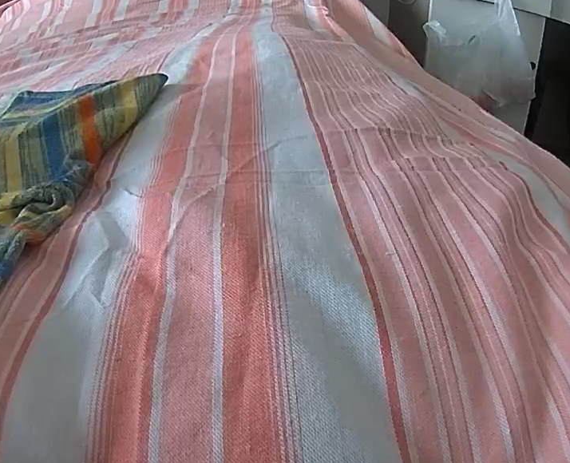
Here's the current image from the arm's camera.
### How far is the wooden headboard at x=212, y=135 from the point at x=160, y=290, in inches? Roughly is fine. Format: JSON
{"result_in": null}

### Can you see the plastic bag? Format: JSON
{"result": true}

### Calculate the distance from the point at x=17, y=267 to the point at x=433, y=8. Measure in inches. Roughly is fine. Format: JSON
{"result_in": 59}

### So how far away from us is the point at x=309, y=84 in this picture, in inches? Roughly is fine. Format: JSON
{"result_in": 13}

